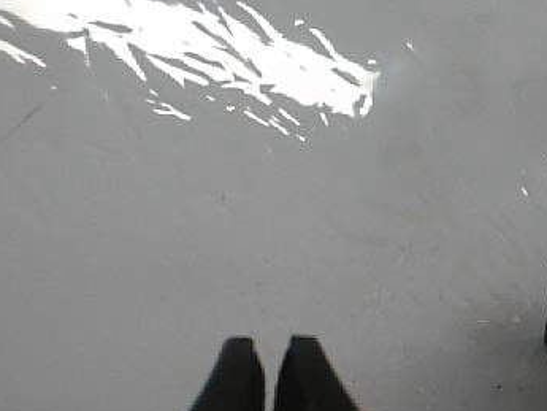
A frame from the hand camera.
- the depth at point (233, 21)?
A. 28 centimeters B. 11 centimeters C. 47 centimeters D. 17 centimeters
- A
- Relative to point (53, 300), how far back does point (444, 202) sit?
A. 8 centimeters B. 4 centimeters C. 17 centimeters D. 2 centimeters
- A
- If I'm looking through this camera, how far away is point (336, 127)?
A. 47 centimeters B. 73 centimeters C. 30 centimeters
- C
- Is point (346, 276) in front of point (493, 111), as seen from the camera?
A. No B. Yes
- B
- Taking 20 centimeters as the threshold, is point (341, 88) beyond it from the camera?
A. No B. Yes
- B
